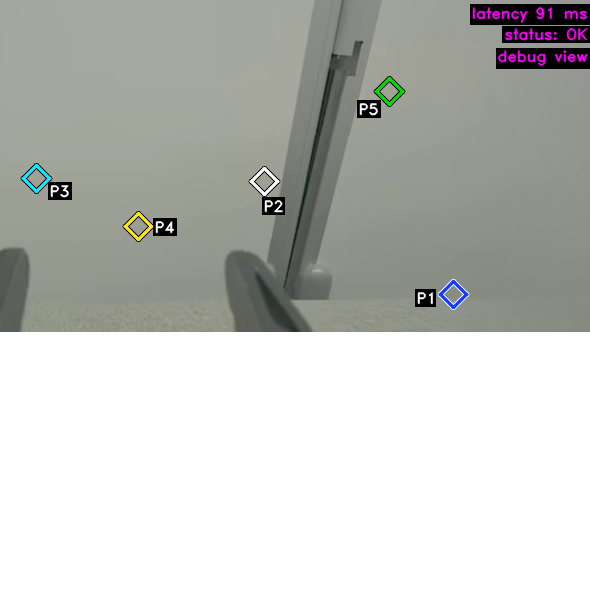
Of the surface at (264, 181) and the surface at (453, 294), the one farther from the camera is the surface at (453, 294).
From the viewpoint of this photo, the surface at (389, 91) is 25.2 inches away.
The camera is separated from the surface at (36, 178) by 20.5 inches.
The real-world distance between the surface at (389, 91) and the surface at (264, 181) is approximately 6.5 inches.
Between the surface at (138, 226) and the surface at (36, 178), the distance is 5.0 inches.
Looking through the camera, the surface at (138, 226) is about 22.8 inches away.
